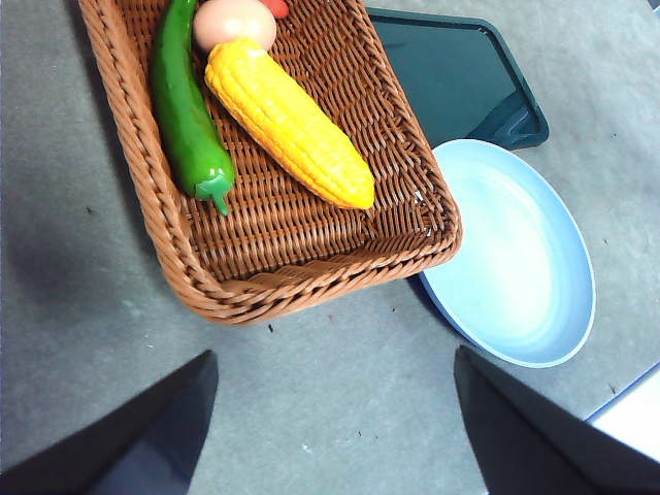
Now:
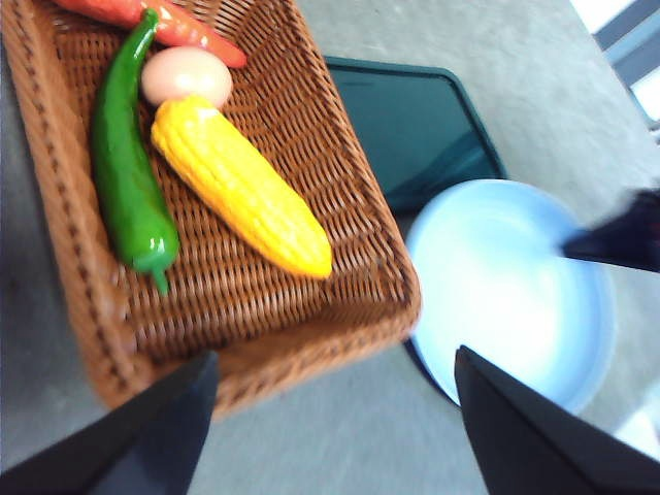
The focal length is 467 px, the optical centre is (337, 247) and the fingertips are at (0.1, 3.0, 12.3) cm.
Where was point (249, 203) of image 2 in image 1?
[297, 137]
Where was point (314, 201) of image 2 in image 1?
[355, 142]
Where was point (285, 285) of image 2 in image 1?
[330, 219]
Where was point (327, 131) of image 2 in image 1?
[368, 73]
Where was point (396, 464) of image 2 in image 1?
[438, 386]
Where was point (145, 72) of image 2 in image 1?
[197, 20]
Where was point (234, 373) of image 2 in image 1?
[289, 284]
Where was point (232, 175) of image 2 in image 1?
[281, 110]
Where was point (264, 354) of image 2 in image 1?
[315, 271]
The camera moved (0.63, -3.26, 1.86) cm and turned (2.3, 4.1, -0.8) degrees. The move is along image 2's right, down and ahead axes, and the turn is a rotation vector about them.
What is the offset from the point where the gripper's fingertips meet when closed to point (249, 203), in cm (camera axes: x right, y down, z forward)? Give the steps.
Match in image 1: (297, 137)
Lens distortion: small
Without the rotation = (297, 137) rotated by (-2.3, -4.1, 0.8) degrees = (265, 155)
Parallax in y = 155 − 203 = -48 px
Pixels from centre = 155 − 247 = -92 px
Depth = (focal length × move down − pixels from centre × move ahead) / parallax = (467 × (-3.26) − (-92) × 1.86) / (-48) = (-1522.42 − (-171.12)) / (-48) = -1351.3 / (-48) = 28.2 cm
Right of the camera = (x − centre x) × depth / focal length = (249 − 337) × 28.2 / 467 = -5.3 cm
Down from the camera = (y − centre y) × depth / focal length = (203 − 247) × 28.2 / 467 = -2.7 cm
Offset = (right, down, depth) − fingertips = (-5.3, -2.7, 28.2) − (0.1, 3.0, 12.3) = (-5.4, -5.7, 15.9) cm
Between the fingers? no
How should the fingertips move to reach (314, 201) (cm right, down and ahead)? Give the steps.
Match in image 1: (355, 142)
Lens distortion: small
Without the rotation = (355, 142) rotated by (-2.3, -4.1, 0.8) degrees = (323, 162)
Parallax in y = 162 − 201 = -39 px
Pixels from centre = 162 − 247 = -85 px
Depth = (focal length × move down − pixels from centre × move ahead) / parallax = (467 × (-3.26) − (-85) × 1.86) / (-39) = (-1522.42 − (-158.1)) / (-39) = -1364.32 / (-39) = 35.0 cm
Right of the camera = (x − centre x) × depth / focal length = (314 − 337) × 35.0 / 467 = -1.7 cm
Down from the camera = (y − centre y) × depth / focal length = (201 − 247) × 35.0 / 467 = -3.4 cm
Offset = (right, down, depth) − fingertips = (-1.7, -3.4, 35.0) − (0.1, 3.0, 12.3) = (-1.8, -6.4, 22.7) cm
Between the fingers? no
